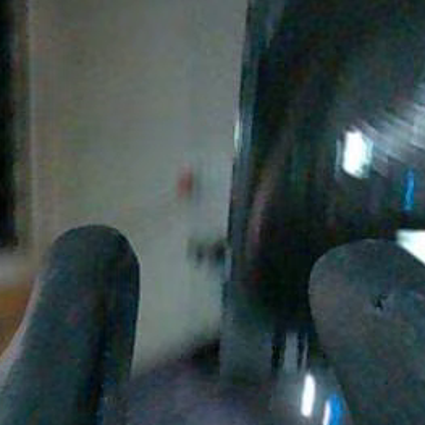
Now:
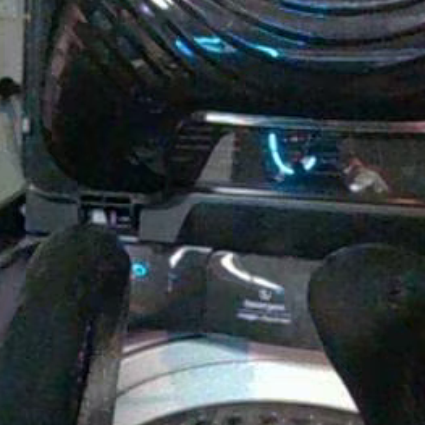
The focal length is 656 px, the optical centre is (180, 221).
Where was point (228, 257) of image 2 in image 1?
hidden
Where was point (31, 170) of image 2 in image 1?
[228, 311]
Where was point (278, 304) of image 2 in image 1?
out of view
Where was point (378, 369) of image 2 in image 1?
on the gripper
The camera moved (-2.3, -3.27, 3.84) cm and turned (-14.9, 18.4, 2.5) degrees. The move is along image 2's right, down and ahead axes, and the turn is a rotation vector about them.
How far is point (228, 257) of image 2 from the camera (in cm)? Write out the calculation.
Match in image 1: hidden, so can't triangulate
Depth: about 49.8 cm
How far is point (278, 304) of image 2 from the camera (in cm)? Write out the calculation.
Match in image 1: out of view, so can't triangulate
Depth: about 49.7 cm
